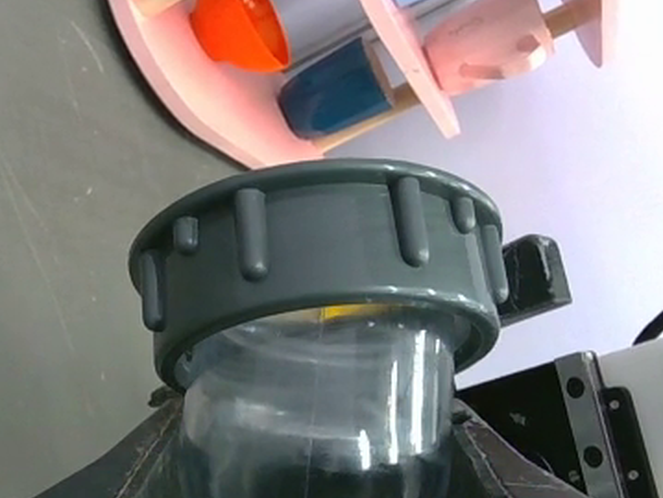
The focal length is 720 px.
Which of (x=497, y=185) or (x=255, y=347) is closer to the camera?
(x=255, y=347)

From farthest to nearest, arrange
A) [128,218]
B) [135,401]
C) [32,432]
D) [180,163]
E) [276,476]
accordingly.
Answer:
[180,163]
[128,218]
[135,401]
[32,432]
[276,476]

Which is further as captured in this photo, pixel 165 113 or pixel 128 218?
pixel 165 113

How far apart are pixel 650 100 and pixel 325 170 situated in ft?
2.737

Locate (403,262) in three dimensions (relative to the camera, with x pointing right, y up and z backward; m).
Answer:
(0.010, -0.002, -0.106)

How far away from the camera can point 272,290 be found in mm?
101

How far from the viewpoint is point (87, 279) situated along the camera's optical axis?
0.407m

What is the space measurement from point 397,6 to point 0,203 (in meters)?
0.401

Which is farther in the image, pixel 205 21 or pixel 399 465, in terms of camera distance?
pixel 205 21

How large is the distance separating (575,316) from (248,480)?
2.514 feet

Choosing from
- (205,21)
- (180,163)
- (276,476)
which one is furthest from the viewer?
(205,21)

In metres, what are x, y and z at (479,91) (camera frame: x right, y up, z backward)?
(0.182, 0.193, -0.919)

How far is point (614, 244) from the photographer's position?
821 millimetres

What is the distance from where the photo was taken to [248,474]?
10.8 cm

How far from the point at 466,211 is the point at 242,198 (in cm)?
3.6

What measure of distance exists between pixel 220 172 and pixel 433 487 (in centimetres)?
56.2

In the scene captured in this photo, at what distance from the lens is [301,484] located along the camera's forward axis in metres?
0.107

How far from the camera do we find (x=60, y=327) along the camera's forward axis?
14.47 inches

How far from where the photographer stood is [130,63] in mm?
572

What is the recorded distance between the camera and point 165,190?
0.542 meters

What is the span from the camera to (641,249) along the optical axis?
2.654ft

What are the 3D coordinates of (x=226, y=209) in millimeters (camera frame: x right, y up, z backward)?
(-16, 6, -107)

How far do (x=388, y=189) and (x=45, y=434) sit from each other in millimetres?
275
